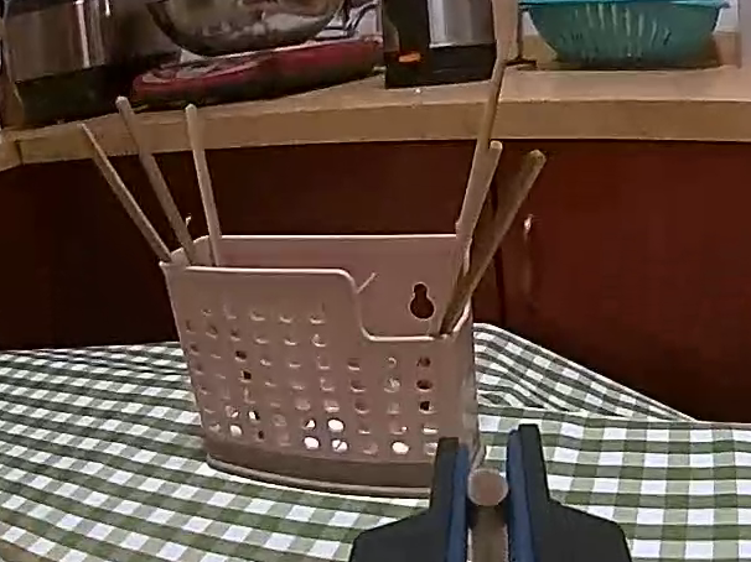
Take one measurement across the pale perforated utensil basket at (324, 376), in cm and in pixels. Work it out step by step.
True size ≈ 15.3 cm
Edge pixels: (318, 237), (320, 484)
Apparent size = √((320 - 318)² + (484 - 237)²) = 247 px
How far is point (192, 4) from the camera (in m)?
0.99
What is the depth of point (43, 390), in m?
0.59
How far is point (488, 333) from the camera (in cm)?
71.8
